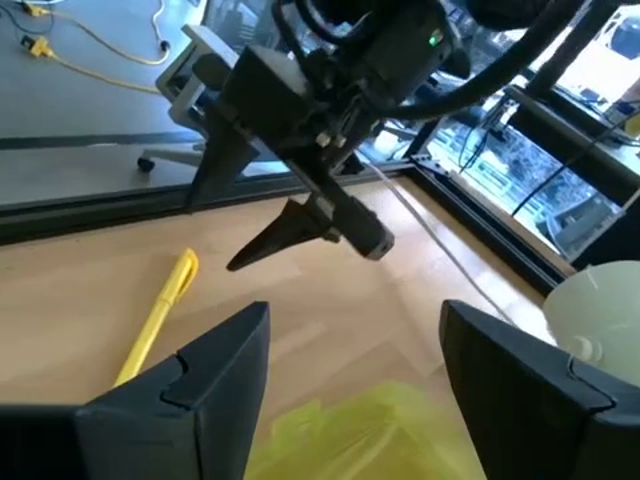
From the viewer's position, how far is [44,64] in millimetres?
2077

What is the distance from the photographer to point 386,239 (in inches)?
9.83

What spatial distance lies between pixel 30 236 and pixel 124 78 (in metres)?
2.40

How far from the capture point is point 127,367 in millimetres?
253

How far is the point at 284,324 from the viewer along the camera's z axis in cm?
34.8

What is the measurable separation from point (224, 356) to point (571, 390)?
0.176 ft

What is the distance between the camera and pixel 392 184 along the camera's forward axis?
2.136 ft

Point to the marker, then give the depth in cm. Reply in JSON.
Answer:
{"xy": [159, 314], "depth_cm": 28.9}

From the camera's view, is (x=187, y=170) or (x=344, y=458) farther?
(x=187, y=170)

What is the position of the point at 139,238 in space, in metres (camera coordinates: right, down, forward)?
(-0.146, -0.002, 0.342)

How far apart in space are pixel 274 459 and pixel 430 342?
20.9cm

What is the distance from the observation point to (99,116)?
1.97m

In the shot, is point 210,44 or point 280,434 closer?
point 280,434

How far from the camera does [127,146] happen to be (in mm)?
1895

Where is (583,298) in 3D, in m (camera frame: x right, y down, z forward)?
(0.202, 0.045, 0.339)

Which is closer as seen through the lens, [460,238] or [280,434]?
[280,434]

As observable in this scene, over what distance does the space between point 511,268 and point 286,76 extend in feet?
1.66

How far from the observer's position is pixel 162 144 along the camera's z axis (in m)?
2.03
